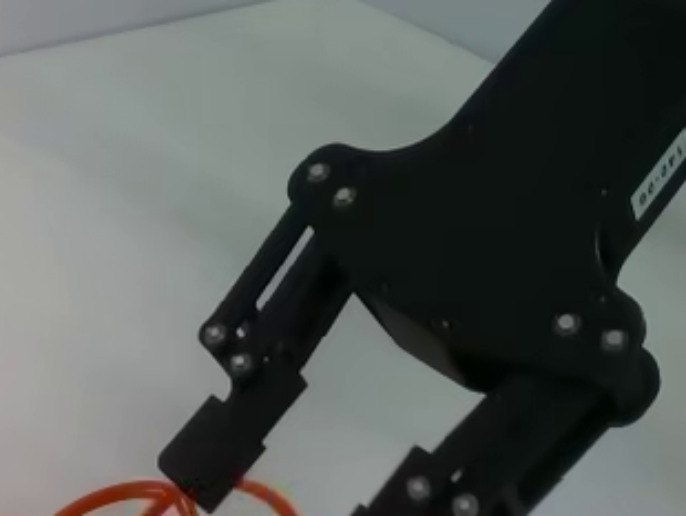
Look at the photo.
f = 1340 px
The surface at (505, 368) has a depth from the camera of 239 mm.
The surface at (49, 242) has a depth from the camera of 540 mm.
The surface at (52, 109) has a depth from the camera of 648 mm.
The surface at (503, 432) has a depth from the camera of 236 mm.
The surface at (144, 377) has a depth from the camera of 479 mm.
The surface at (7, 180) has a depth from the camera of 574 mm.
